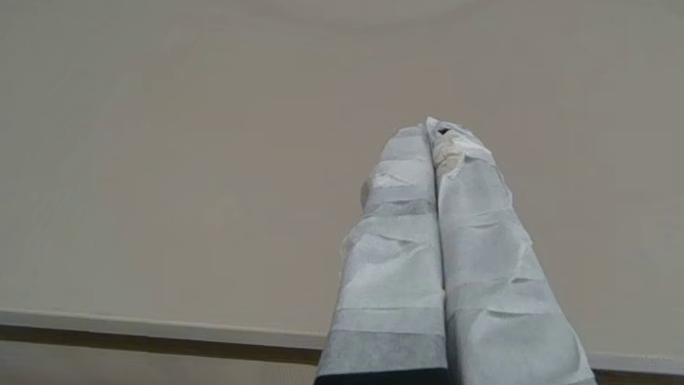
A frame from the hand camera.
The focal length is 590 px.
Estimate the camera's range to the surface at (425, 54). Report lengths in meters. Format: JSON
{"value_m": 0.294}
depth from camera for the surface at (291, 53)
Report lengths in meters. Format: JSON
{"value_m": 0.293}
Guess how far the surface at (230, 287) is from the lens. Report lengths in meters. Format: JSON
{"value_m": 0.223}
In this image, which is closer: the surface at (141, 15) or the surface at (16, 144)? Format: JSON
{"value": "surface at (16, 144)"}
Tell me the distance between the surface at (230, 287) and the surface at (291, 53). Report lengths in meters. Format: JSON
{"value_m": 0.127}
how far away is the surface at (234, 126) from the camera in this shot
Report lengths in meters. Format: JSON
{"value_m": 0.267}
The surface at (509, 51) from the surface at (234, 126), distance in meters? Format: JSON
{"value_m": 0.144}
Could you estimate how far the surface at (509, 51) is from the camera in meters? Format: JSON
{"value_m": 0.296}
